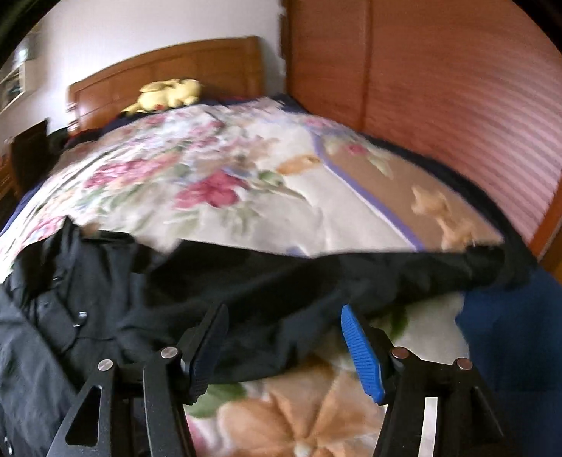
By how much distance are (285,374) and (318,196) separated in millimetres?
245

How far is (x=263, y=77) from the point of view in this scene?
1384mm

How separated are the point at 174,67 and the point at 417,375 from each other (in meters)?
1.705

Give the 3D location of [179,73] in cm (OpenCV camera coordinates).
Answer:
(-64.7, -100.8, 116.8)

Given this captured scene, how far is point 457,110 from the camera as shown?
349 mm

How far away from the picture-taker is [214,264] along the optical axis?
215 millimetres

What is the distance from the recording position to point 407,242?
0.244 meters

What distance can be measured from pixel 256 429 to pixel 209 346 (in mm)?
96

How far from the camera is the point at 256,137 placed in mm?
565

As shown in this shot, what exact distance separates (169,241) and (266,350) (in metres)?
0.188

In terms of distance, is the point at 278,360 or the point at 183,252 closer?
the point at 278,360

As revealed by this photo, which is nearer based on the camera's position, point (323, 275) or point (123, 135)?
point (323, 275)

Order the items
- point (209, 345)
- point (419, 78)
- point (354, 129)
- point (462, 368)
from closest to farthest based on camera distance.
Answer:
point (462, 368), point (209, 345), point (419, 78), point (354, 129)

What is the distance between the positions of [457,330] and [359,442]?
0.435 feet

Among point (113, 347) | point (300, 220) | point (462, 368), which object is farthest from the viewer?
point (300, 220)

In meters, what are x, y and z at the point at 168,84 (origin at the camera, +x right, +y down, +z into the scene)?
(-0.656, -0.864, 1.087)

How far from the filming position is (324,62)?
79.4 cm

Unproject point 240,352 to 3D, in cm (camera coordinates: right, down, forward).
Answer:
(-2.9, 8.7, 15.0)

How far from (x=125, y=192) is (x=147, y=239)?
20.1cm

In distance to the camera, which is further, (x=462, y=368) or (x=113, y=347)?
(x=113, y=347)

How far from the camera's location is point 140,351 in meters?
0.143

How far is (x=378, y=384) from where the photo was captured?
0.187 ft

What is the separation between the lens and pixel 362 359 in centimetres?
7.4
